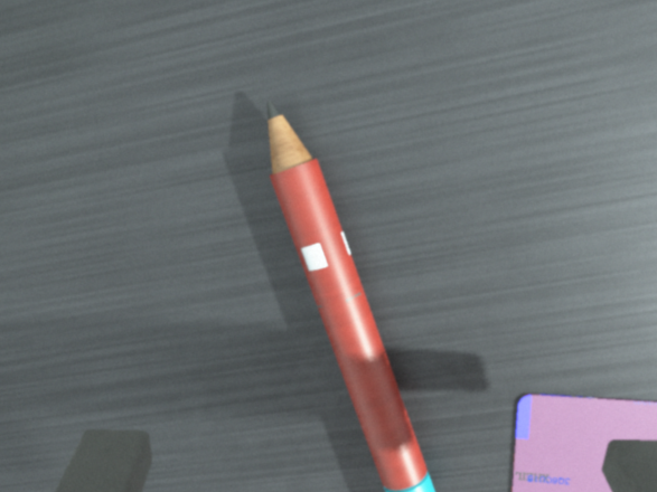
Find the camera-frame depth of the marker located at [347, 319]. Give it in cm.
15.2 centimeters.
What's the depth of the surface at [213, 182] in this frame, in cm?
16.1 centimeters.
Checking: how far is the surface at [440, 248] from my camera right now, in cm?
15.7 centimeters.
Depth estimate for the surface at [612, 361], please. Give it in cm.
15.8 centimeters.
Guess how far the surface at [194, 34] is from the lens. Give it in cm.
15.4 centimeters.
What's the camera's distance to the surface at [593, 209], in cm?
15.1 centimeters.
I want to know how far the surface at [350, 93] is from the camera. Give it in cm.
15.3 centimeters.
